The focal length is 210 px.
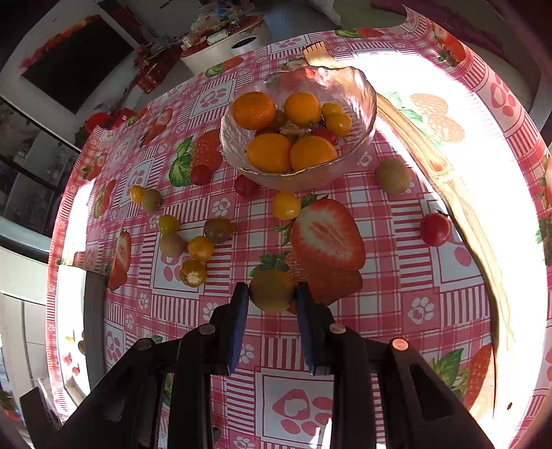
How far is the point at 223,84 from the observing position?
0.267 metres

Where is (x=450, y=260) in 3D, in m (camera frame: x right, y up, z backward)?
(0.123, -0.017, -0.106)

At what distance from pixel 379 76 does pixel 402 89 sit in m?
0.035

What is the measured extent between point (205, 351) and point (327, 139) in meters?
0.156

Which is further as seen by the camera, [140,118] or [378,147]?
[140,118]

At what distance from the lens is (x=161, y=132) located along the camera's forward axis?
288 mm

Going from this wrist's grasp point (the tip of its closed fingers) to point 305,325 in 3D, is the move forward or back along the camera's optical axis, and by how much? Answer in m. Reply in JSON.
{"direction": "back", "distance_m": 0.042}

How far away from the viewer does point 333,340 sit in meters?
0.073

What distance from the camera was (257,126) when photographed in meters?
0.156

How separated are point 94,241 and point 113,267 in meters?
0.116

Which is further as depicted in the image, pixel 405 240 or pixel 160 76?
pixel 160 76

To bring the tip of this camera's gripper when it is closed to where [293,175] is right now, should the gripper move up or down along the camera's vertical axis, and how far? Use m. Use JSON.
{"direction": "up", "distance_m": 0.070}

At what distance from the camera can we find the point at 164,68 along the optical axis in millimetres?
1997

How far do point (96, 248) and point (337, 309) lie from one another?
37.3cm

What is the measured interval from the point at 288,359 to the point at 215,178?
0.174m

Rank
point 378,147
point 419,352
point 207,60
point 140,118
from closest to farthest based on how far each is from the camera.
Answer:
1. point 419,352
2. point 378,147
3. point 140,118
4. point 207,60

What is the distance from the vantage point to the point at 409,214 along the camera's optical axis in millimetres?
127

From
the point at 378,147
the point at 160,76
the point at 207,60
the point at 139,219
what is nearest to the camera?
the point at 378,147

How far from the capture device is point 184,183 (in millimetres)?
218

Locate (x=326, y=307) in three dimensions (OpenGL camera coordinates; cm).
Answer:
(2.7, -3.4, -9.6)

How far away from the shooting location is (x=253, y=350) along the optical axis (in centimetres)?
13.8

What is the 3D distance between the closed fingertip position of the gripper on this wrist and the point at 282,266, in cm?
2.7

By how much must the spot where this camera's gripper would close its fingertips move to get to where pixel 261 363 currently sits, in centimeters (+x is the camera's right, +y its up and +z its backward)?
(-0.8, -5.5, -0.4)

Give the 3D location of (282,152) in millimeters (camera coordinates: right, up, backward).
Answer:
(8, 61, -146)

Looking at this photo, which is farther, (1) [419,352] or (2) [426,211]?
(2) [426,211]

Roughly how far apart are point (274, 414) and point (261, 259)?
0.402 ft

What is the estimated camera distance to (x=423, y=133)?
0.129 m
